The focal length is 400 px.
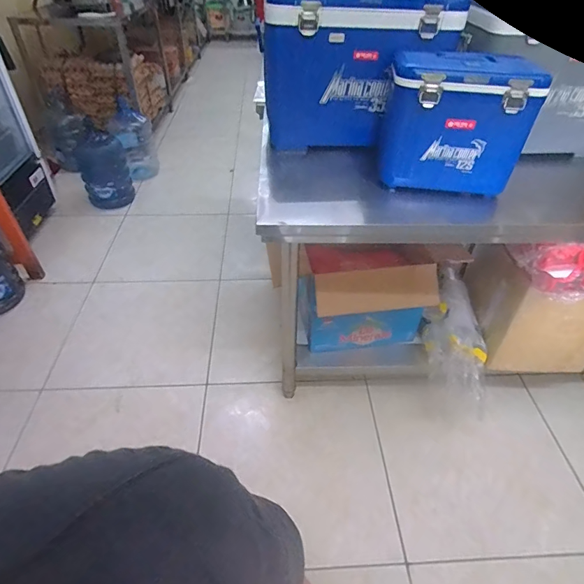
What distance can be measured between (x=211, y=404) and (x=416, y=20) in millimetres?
1377

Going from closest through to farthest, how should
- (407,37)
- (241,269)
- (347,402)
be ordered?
(407,37) < (347,402) < (241,269)

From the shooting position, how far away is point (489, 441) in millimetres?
1406

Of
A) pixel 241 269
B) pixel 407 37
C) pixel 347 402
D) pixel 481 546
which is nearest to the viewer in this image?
pixel 407 37

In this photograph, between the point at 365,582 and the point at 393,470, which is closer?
the point at 365,582

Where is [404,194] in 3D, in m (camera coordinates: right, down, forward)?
(0.298, -0.259, 1.066)

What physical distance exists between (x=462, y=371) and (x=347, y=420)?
1.384 feet

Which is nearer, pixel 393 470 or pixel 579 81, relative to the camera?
pixel 579 81

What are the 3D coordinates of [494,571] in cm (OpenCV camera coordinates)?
(56.2, 77.7, 111.3)

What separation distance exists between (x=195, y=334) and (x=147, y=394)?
1.048ft

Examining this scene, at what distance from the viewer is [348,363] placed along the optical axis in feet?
4.950

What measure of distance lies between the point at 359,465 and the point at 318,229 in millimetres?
791

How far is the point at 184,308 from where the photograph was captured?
74.34 inches

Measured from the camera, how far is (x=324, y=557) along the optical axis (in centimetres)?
110.4

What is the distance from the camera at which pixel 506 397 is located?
1534 millimetres

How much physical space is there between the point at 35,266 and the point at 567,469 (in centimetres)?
253.5

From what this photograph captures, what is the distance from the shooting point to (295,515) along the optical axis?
1184 millimetres

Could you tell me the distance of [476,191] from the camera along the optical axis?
1027mm

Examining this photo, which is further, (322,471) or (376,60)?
(322,471)

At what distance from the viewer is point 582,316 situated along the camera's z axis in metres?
1.218

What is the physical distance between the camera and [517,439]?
143.4 cm

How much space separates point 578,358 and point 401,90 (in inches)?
43.60

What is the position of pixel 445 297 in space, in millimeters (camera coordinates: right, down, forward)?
(566, 19, 1480)
